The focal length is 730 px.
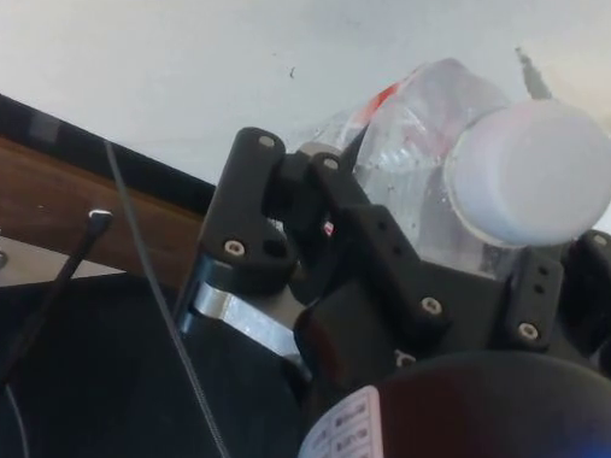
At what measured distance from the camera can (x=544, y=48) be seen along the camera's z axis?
0.459m

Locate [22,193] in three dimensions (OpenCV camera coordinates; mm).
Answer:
(-368, -46, 971)

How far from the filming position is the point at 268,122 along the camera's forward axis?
1.982 feet

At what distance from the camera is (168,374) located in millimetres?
1455

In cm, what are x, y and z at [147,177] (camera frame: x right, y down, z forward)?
(-20.1, -6.5, 94.4)

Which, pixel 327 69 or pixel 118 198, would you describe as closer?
pixel 327 69

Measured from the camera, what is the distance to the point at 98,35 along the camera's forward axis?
1.635 ft

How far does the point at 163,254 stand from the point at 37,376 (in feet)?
1.773

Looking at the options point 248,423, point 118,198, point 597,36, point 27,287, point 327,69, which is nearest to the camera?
point 597,36

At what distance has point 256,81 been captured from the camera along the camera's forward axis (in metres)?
0.538

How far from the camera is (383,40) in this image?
0.469 metres

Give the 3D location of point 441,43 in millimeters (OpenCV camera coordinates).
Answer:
(86, -116, 466)

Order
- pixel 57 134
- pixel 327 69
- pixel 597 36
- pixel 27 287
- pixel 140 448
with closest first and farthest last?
pixel 597 36, pixel 327 69, pixel 57 134, pixel 140 448, pixel 27 287

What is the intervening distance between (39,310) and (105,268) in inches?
20.76

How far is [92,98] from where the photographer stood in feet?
1.944

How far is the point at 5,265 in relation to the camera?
151.6cm

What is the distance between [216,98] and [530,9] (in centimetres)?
24.7

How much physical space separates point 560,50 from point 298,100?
19.4cm

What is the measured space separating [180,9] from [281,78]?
0.318ft

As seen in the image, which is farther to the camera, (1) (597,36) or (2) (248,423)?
(2) (248,423)

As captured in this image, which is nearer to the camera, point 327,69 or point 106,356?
point 327,69

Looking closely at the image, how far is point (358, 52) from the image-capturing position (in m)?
0.486

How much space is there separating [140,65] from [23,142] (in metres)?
0.355
